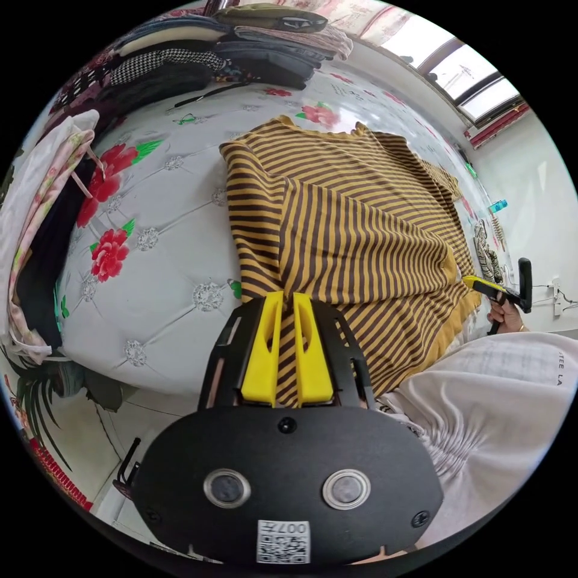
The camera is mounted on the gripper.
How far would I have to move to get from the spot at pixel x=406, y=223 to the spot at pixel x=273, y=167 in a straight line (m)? Roughly 0.312 m.
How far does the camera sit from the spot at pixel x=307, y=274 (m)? Roughly 0.245 m.
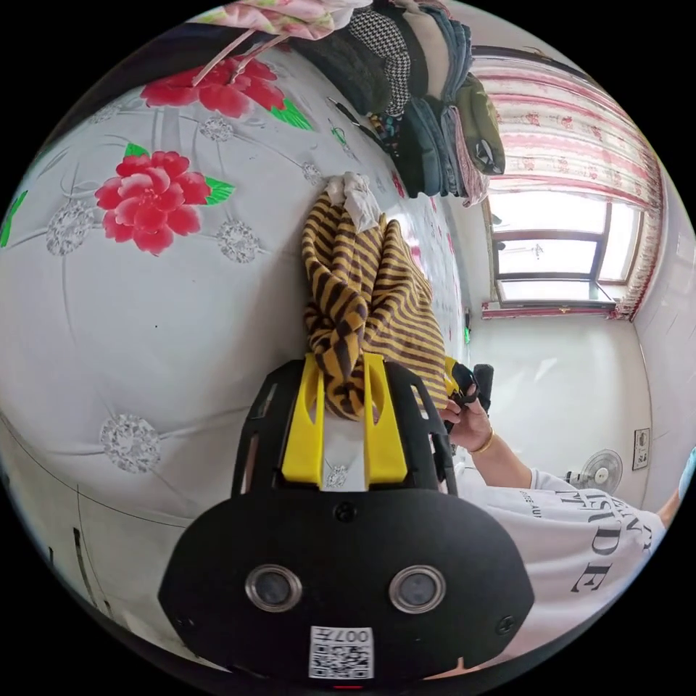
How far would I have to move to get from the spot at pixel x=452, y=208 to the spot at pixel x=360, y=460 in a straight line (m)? Roughly 2.519 m.
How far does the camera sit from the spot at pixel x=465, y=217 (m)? Roughly 1.773 m.
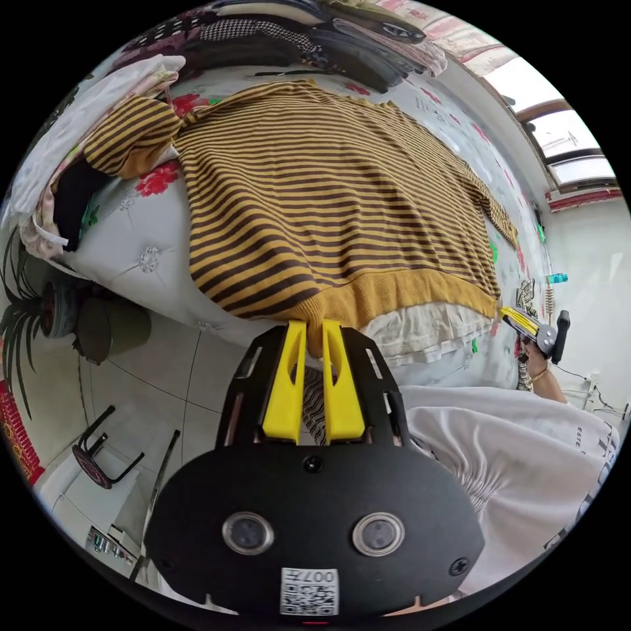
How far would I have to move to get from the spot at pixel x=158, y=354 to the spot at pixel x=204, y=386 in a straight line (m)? Roughly 0.422 m.
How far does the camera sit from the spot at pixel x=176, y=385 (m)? Roughly 1.045 m.
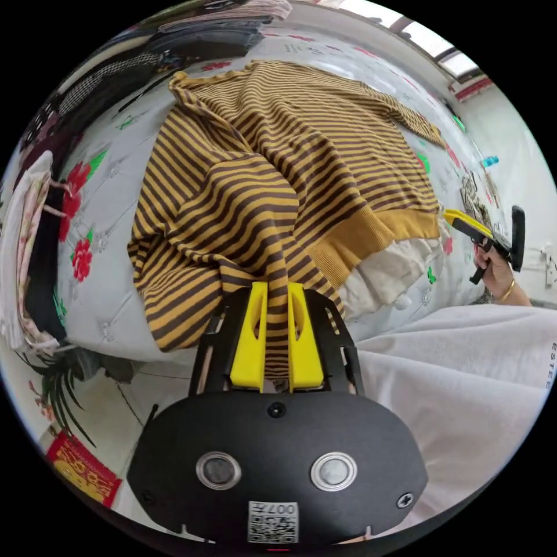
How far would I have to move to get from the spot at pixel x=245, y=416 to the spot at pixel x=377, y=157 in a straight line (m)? Roughly 0.292 m.
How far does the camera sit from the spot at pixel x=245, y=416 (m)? Roughly 0.043 m.
